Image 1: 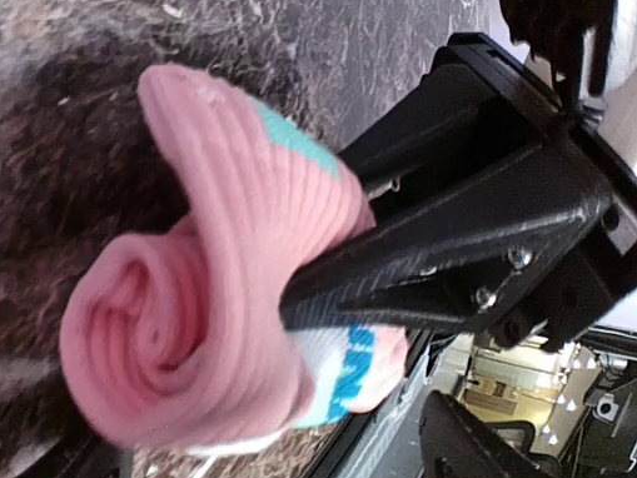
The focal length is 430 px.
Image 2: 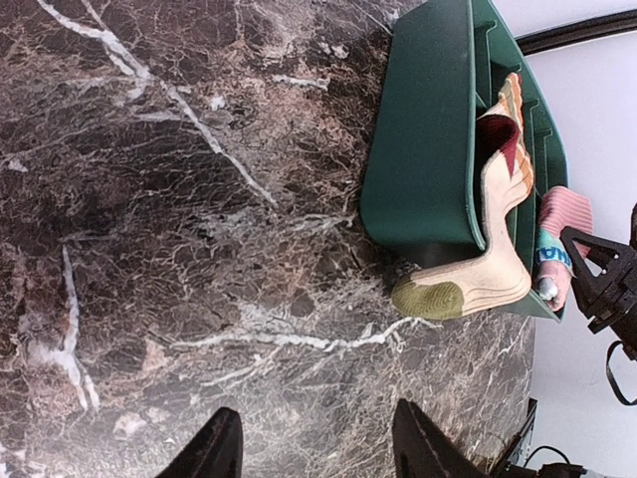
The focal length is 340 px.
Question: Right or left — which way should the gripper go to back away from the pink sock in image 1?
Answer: Right.

